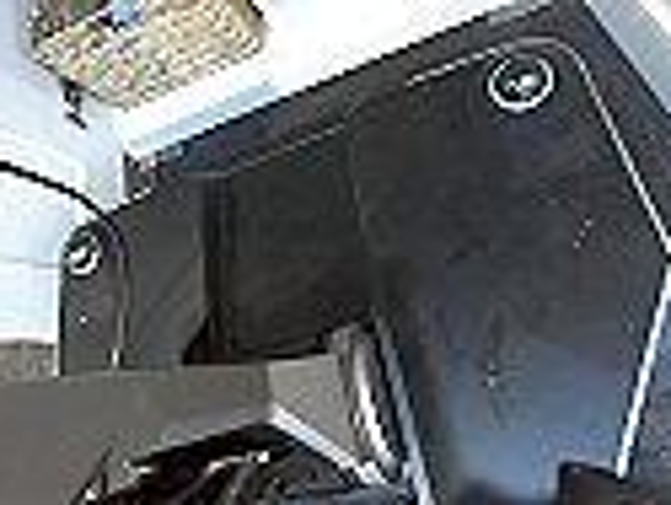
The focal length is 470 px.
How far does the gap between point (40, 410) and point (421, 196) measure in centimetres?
37.5

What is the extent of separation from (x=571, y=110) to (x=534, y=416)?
0.880ft

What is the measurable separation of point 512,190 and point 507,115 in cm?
7.7

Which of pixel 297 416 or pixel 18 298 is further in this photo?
pixel 18 298

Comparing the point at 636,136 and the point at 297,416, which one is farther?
the point at 636,136

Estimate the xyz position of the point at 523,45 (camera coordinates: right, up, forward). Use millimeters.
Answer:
(180, 198, 454)

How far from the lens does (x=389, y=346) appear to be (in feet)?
1.262

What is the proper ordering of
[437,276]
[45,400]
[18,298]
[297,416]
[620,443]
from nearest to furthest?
[45,400] < [297,416] < [620,443] < [437,276] < [18,298]

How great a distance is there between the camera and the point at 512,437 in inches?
14.46

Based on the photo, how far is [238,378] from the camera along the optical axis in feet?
0.789

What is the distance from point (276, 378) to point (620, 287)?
28.1cm

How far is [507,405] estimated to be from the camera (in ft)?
1.231

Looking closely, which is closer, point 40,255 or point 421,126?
point 421,126

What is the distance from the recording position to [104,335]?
550 millimetres

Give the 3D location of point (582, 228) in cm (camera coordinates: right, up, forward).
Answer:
(20.6, 2.0, 39.4)

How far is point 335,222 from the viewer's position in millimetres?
518

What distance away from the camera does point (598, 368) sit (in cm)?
36.0

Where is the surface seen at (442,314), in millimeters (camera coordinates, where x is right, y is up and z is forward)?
(94, -54, 414)

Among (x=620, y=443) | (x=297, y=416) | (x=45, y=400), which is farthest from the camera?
(x=620, y=443)

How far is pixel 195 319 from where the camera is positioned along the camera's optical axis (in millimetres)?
507

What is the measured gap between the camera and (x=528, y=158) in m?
0.427

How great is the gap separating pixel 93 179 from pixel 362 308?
0.577 meters

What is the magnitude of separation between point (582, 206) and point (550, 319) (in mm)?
100
